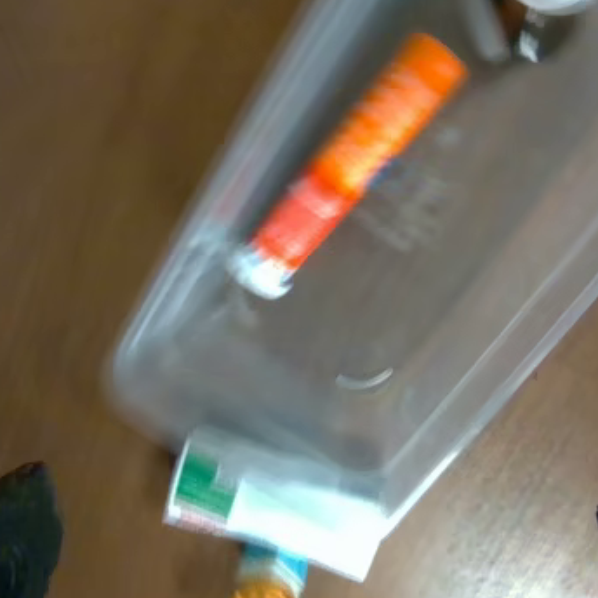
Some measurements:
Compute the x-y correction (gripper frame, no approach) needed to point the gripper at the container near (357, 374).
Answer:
right 11 mm, down 112 mm
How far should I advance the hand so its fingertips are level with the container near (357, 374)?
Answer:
198 mm
